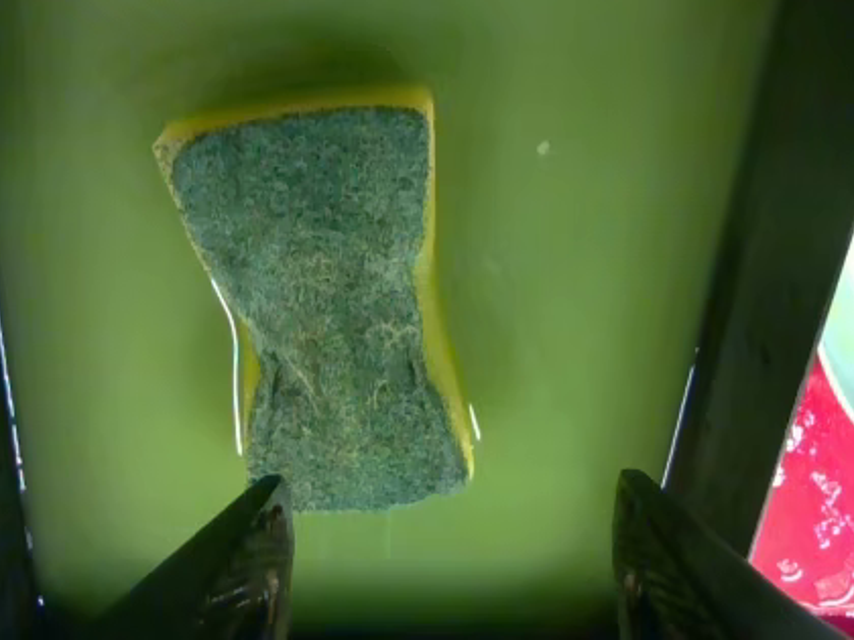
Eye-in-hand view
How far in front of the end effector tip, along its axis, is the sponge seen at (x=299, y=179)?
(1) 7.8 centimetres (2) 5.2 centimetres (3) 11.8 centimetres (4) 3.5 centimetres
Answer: 2
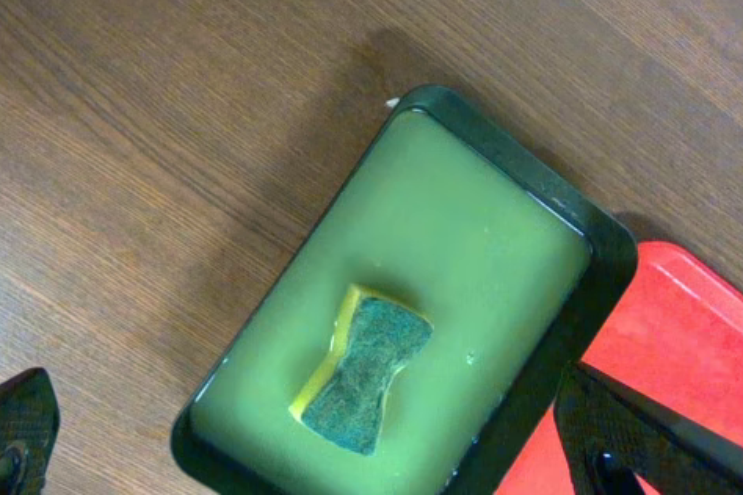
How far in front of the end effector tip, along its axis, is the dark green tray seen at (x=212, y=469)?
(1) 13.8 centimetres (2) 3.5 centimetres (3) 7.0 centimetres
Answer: 1
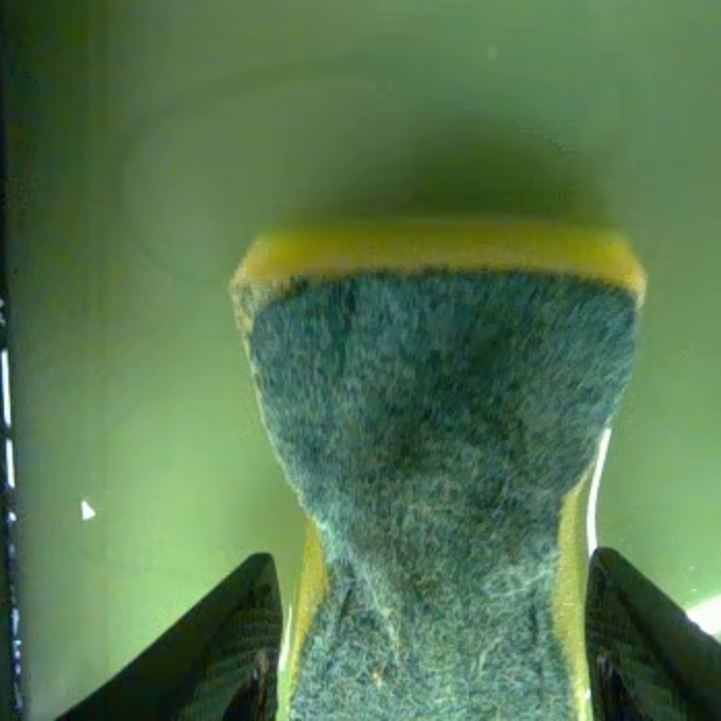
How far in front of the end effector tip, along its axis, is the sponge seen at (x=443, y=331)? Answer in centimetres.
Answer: 0.5 centimetres
